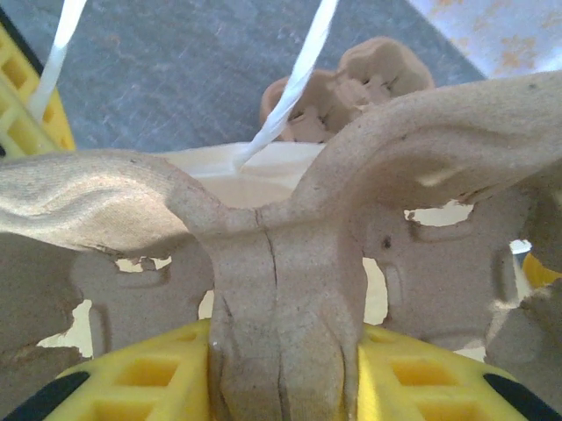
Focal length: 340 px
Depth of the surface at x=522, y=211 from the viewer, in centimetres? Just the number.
8.9
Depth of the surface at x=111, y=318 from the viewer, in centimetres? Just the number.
10.1
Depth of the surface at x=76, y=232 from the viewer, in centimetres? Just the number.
8.1
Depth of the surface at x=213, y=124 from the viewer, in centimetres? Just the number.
42.2
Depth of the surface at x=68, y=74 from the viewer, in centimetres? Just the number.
41.5
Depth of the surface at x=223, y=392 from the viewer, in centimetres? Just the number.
7.0
